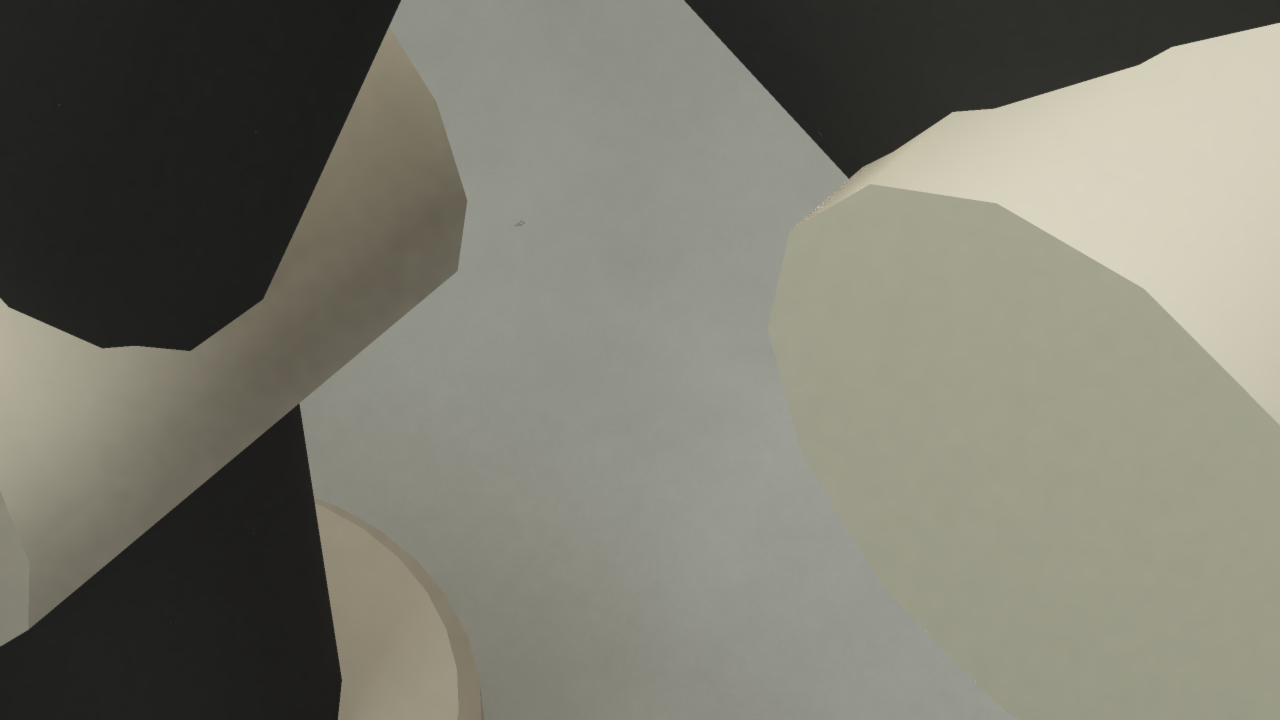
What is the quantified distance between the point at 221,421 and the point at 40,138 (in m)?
0.096

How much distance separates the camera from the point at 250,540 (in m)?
0.898

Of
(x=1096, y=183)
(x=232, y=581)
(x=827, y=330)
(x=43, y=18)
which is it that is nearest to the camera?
(x=1096, y=183)

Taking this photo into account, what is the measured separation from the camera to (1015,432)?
0.616 m

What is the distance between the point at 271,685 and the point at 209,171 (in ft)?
0.579

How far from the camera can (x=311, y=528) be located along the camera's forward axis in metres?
0.931

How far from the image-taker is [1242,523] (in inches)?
23.36

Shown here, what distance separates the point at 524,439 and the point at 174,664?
168mm

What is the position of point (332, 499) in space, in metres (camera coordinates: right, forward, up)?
(-0.063, 1.051, -0.029)

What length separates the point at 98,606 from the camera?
89.0cm

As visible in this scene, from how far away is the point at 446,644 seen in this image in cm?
97.9

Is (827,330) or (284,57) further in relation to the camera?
(284,57)

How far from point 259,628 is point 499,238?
201 mm

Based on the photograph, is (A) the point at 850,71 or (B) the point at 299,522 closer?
(A) the point at 850,71

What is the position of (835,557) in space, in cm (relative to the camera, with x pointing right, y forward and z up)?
(3.9, 103.4, -4.0)

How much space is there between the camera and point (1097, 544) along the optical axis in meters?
0.618

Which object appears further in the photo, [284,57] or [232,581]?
[232,581]

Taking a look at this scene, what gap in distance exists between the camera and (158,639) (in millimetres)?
900

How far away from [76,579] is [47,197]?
0.292 feet

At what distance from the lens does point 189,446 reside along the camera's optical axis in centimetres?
84.9

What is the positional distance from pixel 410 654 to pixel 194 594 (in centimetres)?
9.0

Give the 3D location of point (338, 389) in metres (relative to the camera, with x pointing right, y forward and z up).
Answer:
(-0.063, 1.071, -0.006)

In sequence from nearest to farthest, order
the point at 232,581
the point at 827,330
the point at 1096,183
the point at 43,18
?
1. the point at 1096,183
2. the point at 827,330
3. the point at 43,18
4. the point at 232,581
